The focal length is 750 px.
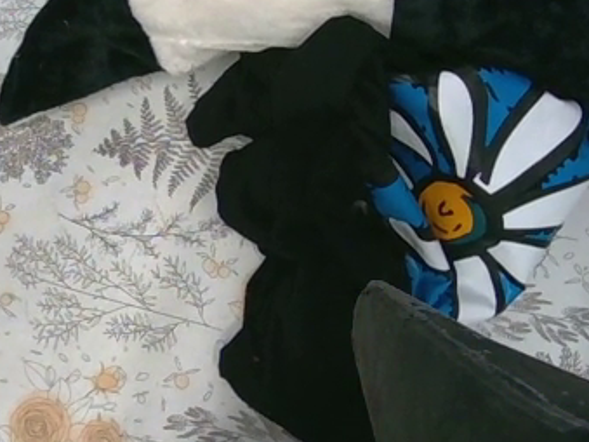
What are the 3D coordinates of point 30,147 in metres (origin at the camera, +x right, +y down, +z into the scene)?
(-0.190, -0.053, 0.518)

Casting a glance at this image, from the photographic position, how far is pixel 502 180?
0.439m

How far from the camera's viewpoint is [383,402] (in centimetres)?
13.7

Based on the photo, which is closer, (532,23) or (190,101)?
(532,23)

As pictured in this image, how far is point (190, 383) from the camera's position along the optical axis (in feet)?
1.575

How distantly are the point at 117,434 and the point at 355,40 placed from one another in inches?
10.96

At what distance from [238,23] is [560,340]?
0.274m

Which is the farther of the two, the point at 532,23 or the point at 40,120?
the point at 40,120

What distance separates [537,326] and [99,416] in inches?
10.96

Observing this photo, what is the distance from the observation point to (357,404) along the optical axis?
450mm

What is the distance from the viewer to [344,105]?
404 mm

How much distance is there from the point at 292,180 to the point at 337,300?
0.078 metres

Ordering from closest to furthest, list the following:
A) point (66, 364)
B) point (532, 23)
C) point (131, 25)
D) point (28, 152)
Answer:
point (532, 23), point (131, 25), point (66, 364), point (28, 152)

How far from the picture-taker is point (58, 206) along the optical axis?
507 millimetres

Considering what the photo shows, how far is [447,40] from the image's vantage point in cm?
42.8

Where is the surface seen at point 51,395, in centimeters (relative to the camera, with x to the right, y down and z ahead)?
(-15.9, 11.5, 47.3)

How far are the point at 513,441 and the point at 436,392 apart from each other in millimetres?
22

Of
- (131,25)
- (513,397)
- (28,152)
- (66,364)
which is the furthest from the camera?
(28,152)

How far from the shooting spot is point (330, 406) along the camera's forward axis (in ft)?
1.489

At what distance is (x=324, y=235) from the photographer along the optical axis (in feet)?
1.504

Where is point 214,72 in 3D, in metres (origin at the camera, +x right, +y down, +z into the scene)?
(-0.059, -0.107, 0.538)

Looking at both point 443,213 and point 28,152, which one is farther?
point 28,152

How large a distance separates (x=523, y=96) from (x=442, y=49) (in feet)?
0.161
